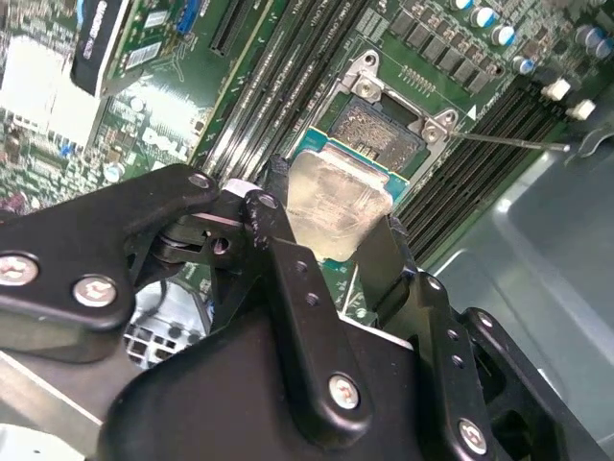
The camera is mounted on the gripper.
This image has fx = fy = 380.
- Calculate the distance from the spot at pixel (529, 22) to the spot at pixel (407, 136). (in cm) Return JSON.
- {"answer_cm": 7.9}
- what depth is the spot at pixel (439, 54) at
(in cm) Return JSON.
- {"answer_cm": 19.2}
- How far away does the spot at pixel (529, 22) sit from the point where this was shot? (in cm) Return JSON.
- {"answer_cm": 18.7}
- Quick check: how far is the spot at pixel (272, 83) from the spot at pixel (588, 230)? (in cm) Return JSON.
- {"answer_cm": 17.4}
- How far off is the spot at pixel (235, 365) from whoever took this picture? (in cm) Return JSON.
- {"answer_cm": 6.4}
